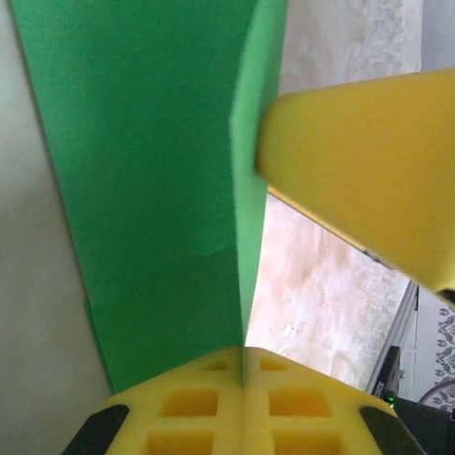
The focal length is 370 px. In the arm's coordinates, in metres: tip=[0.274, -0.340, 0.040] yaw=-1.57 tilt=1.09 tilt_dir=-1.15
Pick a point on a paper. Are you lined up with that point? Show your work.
Paper: at (153, 171)
Where the gripper would land, going straight down: (204, 356)
Gap right in the picture ≈ -0.013 m
Gap up in the picture ≈ 0.048 m
Picture right, in the arm's axes = (cos(yaw), sin(yaw)) = (cos(-1.57), sin(-1.57)) = (0.001, -1.000)
Picture up, in the arm's axes = (-sin(yaw), cos(yaw)) = (1.000, 0.001)
Move = gap right × picture right + gap up × picture up = -0.013 × (0.001, -1.000) + 0.048 × (1.000, 0.001) = (0.048, 0.013) m
Goal = tip + move = (0.274, -0.340) + (0.048, 0.013) = (0.322, -0.327) m
Distance to move = √(0.048² + 0.013²) = 0.050 m
Lined up (within 0.02 m)? 0.050 ≥ 0.02, so no
